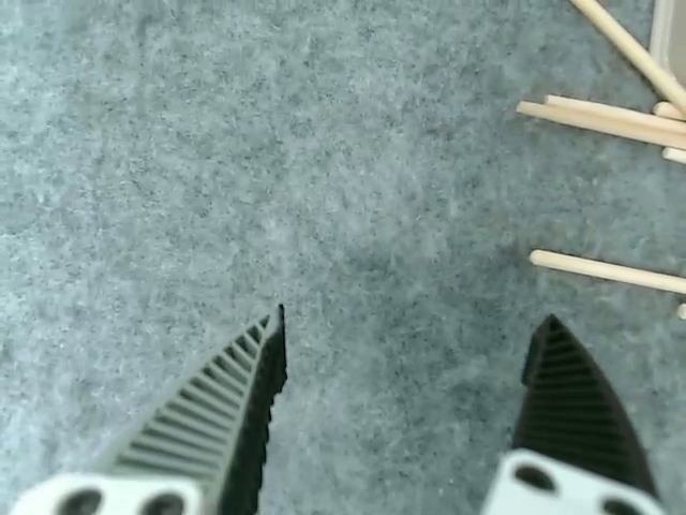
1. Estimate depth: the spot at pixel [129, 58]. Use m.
0.161 meters
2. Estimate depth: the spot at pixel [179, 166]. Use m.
0.162 meters
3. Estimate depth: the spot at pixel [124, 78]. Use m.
0.161 meters
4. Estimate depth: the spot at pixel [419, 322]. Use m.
0.167 meters
